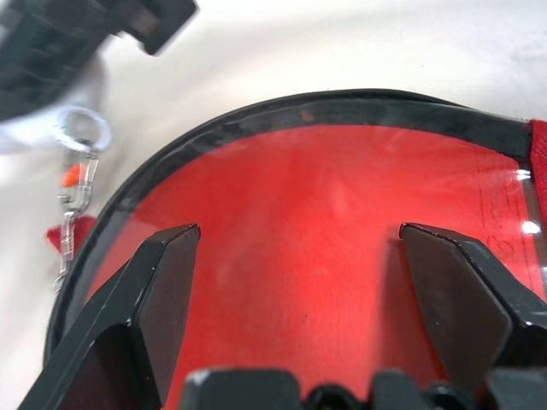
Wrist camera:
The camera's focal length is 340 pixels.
**Question:** The spot at x=318, y=269 — depth, in centimetres? Tell me briefly.
**Answer:** Somewhere near 10.8 centimeters.

**Question:** Compute the depth of the spot at x=314, y=263 in camera coordinates. [centimetres] Tell me briefly.
**Answer:** Roughly 10.9 centimeters from the viewpoint.

**Question:** Camera distance of the spot at x=429, y=61, in centimetres? Tell me briefly.
**Answer:** 16.6 centimeters from the camera.

